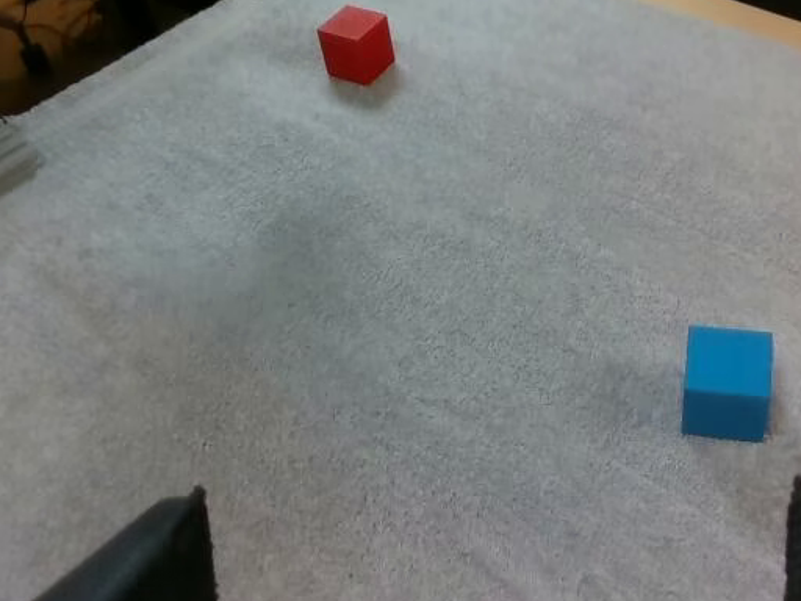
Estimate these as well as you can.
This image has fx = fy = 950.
- To grasp the blue cube at pixel (726,384), what opening width is needed, in m? Just the number.
= 0.041
- Can I get the width of the red cube at pixel (355,43), in m? Just the number.
= 0.053
